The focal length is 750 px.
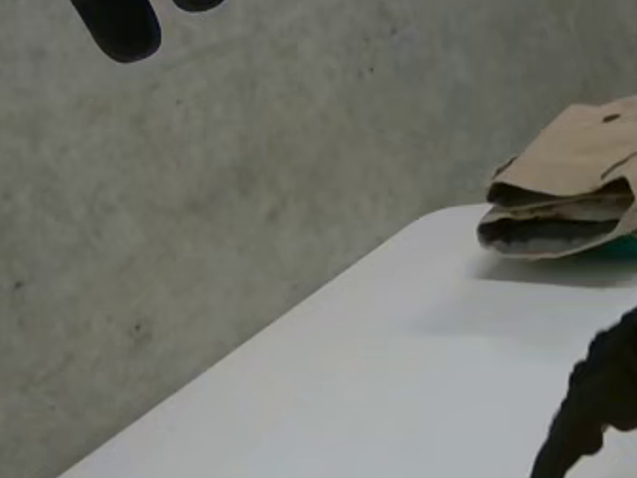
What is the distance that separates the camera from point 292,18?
2.916 feet

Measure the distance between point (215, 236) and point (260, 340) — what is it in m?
0.12

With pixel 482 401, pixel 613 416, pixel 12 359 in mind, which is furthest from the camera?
pixel 12 359

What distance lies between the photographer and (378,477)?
47.7 centimetres

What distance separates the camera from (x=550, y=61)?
123.0 cm

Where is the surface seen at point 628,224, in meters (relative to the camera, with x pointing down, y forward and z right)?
(-0.010, 0.530, 0.231)

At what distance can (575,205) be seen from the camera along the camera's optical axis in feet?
1.93

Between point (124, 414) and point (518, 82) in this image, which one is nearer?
point (124, 414)

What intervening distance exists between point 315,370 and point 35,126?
33.5 centimetres

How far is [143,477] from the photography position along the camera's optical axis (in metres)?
0.62

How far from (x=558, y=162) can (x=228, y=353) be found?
0.41 m

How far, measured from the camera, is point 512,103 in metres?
1.15

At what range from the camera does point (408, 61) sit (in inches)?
39.74

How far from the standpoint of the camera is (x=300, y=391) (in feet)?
2.11

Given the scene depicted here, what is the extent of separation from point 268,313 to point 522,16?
0.68 meters

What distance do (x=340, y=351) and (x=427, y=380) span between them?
135 mm

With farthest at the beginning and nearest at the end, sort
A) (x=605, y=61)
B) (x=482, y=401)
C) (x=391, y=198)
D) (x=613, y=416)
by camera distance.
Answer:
(x=605, y=61) > (x=391, y=198) > (x=482, y=401) > (x=613, y=416)

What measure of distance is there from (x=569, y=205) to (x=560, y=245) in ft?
0.11

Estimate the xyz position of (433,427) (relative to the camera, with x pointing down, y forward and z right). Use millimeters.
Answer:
(128, 503, 78)

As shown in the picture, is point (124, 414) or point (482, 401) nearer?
point (482, 401)

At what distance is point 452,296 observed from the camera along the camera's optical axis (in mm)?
689

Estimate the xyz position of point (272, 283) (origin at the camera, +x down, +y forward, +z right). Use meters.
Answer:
(0.050, 0.859, -0.050)

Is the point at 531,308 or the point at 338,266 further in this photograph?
the point at 338,266
